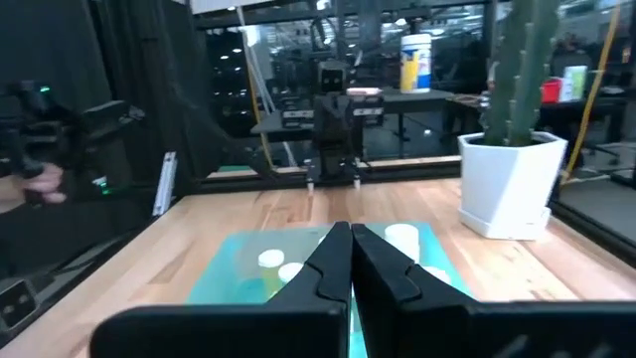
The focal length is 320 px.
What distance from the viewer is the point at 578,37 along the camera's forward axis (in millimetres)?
3156

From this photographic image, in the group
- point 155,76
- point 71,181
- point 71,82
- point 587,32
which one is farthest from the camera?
point 587,32

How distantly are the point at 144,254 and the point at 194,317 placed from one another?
0.58 meters

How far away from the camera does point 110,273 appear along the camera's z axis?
48.3cm

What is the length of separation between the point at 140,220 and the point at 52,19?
2.22m

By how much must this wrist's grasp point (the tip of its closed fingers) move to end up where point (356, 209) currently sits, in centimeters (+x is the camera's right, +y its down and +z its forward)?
(5.6, 4.0, 53.0)

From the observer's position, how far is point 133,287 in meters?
0.44

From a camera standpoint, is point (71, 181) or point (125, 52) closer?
point (71, 181)

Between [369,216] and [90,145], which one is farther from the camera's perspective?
[90,145]

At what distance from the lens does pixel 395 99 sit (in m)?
1.24

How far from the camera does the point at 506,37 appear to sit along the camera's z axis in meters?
0.44

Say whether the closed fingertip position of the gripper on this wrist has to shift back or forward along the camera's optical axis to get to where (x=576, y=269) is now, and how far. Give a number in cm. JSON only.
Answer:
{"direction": "forward", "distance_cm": 29.3}

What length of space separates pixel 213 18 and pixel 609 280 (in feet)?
12.22

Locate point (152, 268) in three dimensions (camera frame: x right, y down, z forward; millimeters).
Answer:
(-259, 135, 486)

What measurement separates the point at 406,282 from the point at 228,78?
377.8cm

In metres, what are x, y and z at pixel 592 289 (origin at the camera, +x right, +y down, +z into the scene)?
(0.311, 0.126, 0.365)

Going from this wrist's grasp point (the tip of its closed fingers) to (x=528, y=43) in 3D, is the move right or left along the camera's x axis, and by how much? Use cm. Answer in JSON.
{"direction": "right", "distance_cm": 25.9}

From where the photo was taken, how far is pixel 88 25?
7.652ft

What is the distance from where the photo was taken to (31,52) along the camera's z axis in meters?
1.88

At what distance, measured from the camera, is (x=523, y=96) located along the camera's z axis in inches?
17.44

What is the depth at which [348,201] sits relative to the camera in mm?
683

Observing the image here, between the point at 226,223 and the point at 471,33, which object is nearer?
the point at 226,223

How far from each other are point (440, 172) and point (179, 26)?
2575 mm

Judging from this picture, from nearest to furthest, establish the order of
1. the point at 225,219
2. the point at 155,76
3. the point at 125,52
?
the point at 225,219 → the point at 155,76 → the point at 125,52

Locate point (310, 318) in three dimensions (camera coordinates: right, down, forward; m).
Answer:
(-0.001, 0.015, 0.034)

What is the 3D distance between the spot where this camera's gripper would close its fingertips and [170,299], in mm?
391

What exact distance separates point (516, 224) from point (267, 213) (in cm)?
43.7
